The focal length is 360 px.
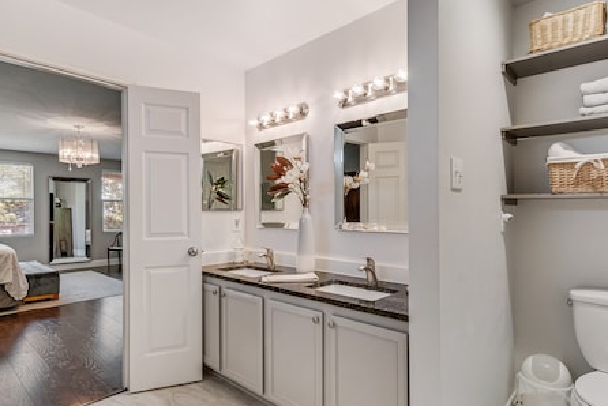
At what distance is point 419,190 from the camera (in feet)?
4.43

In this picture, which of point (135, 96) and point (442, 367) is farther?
point (135, 96)

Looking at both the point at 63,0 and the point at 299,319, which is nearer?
the point at 299,319

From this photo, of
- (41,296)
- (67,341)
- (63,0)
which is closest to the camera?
(63,0)

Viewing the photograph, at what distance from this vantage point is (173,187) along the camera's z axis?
2630 millimetres

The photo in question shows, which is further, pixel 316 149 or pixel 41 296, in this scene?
pixel 41 296

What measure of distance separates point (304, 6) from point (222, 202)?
163 cm

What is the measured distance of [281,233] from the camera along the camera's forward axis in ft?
9.68

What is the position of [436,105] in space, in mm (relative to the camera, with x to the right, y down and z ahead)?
(488, -355, 1317)

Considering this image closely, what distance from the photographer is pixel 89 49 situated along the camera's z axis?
96.1 inches

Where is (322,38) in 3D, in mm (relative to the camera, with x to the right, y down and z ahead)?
(140, -1209, 2689)

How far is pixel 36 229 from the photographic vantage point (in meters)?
7.11

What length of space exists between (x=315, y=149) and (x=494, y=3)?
1369 millimetres

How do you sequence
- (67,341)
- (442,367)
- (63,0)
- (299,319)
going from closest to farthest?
(442,367) → (299,319) → (63,0) → (67,341)

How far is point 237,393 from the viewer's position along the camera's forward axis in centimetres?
242

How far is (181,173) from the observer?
2.66 m

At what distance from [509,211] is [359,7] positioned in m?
1.58

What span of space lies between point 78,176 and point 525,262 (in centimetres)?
821

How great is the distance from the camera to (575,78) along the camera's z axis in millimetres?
1968

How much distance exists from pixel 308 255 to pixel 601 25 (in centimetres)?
200

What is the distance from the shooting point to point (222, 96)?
3155mm

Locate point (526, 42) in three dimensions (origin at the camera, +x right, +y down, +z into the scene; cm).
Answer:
(131, -94, 212)

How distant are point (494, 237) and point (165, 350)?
2259 millimetres
